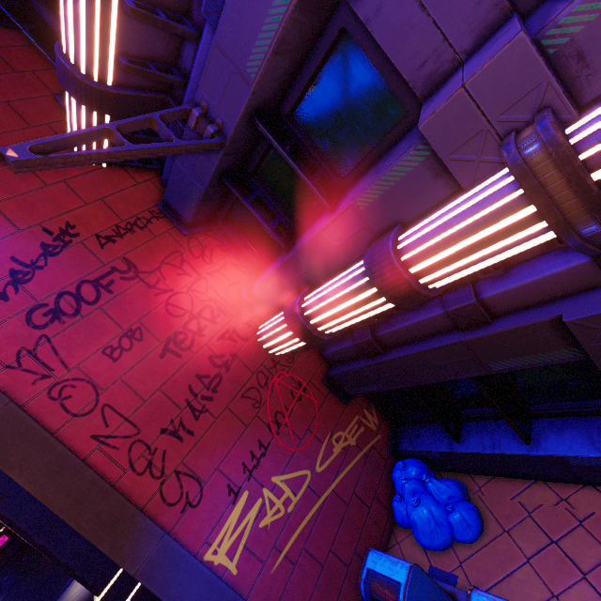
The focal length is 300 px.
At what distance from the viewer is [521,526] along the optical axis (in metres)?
4.56

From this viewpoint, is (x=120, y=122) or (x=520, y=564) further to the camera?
(x=520, y=564)

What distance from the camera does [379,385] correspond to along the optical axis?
555cm

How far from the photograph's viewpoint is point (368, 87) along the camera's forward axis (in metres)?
3.48

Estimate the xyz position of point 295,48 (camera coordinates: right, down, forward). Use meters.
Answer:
(-0.06, -2.72, 3.25)

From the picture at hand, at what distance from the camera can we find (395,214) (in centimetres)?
347

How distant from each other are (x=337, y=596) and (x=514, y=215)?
621cm

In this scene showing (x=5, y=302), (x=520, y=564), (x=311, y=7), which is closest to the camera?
(x=311, y=7)

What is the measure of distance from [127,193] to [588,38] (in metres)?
6.09

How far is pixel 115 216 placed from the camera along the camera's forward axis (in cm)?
515

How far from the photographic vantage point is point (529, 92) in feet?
7.36

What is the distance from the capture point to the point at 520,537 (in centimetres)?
447

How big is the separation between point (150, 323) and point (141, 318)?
0.51ft

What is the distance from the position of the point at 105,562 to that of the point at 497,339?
7.15 metres

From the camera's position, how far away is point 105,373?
14.1 feet

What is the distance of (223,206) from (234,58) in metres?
2.56

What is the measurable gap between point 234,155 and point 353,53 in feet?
6.55

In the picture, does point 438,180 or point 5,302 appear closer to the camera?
point 438,180

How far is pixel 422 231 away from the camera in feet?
9.69

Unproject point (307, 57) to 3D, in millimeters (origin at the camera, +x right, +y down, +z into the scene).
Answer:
(81, -2796, 3461)

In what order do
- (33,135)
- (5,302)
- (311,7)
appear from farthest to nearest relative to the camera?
(33,135) → (5,302) → (311,7)

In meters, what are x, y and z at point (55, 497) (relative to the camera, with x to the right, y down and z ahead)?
(-2.83, 2.28, 3.48)

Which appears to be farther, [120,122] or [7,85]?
[7,85]
